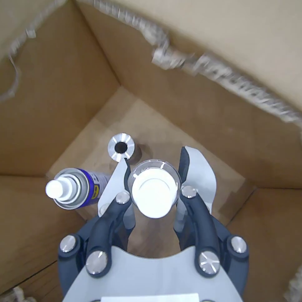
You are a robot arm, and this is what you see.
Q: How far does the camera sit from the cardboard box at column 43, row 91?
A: roughly 18.4 cm
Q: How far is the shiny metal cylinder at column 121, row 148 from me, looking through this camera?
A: roughly 21.6 cm
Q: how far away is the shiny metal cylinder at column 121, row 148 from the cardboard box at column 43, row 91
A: roughly 11.7 cm
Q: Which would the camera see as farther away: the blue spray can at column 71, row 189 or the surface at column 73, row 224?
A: the surface at column 73, row 224
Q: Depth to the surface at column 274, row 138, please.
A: roughly 11.7 cm
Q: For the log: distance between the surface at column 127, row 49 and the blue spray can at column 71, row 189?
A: roughly 15.9 cm
